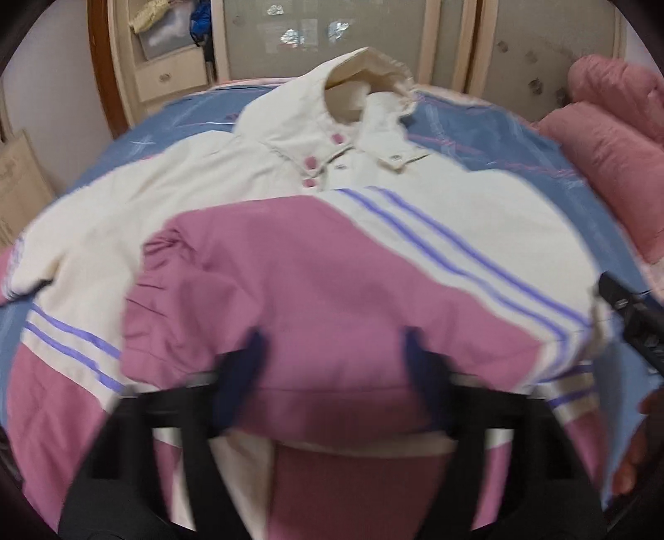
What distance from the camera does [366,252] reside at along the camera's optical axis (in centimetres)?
16.0

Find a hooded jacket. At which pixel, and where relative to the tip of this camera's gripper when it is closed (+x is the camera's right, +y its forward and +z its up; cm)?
(415,232), offset (6.3, 5.4, 6.0)

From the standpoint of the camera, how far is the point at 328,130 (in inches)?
11.11

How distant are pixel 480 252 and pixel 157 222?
295mm

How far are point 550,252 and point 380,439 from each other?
0.218m

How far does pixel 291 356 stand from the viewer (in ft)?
0.382

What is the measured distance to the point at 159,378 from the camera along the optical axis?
0.100m

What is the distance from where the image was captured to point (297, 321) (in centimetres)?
13.0

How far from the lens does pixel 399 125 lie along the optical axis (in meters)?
0.324

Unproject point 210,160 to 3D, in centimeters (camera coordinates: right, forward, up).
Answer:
(-14.3, 25.4, 12.2)

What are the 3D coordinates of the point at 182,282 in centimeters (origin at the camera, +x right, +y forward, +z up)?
(-8.5, 12.6, -0.9)

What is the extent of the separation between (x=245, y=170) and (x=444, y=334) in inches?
9.79

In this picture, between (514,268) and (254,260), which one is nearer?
(254,260)

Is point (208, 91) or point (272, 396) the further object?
point (208, 91)

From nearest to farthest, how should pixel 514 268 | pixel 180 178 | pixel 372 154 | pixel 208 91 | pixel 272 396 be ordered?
pixel 272 396 → pixel 514 268 → pixel 180 178 → pixel 372 154 → pixel 208 91

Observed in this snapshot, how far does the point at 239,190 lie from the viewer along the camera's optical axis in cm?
24.4

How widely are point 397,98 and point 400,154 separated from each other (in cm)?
22.1

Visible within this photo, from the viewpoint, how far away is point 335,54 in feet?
2.212
